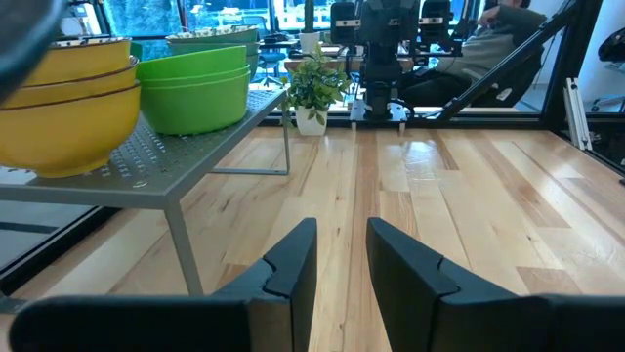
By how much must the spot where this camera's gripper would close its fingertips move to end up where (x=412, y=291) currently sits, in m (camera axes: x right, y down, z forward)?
(0.011, 0.006, -0.041)

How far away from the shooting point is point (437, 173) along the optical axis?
1.655 feet

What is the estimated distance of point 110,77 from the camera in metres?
0.197

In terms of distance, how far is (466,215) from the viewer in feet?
1.301

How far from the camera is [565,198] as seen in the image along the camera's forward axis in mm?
426

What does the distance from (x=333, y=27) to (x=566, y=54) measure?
46.6cm

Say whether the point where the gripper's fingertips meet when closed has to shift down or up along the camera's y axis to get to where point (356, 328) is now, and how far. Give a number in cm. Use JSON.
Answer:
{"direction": "down", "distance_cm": 10.3}

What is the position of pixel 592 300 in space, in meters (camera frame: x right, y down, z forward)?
(0.031, 0.014, 0.035)

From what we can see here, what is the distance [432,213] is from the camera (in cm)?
40.4

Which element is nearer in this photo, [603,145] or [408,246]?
[408,246]

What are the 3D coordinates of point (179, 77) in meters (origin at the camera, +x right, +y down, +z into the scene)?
(-0.111, -0.083, 0.259)

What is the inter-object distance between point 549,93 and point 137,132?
74.8cm

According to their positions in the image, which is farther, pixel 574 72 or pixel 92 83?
pixel 574 72

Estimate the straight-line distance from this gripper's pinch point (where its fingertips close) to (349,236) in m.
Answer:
0.265

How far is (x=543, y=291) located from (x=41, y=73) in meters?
0.406

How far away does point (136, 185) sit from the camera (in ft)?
0.669

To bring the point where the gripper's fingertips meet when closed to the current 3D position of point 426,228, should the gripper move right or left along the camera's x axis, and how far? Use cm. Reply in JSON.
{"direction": "right", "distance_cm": 12.3}

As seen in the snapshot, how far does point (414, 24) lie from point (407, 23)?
0.035 ft

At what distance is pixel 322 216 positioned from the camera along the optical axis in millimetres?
409

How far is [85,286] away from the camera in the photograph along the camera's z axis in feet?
1.018

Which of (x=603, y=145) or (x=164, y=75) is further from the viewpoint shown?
(x=603, y=145)

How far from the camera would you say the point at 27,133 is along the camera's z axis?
0.180 m

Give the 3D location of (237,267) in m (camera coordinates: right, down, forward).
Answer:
(-0.080, 0.092, 0.329)

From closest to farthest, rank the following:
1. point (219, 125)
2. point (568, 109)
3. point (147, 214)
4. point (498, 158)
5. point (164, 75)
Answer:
point (164, 75)
point (219, 125)
point (147, 214)
point (498, 158)
point (568, 109)

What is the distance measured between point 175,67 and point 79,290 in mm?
236

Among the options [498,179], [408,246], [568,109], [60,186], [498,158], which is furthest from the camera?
[568,109]

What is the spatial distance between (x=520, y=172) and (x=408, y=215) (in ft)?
0.766
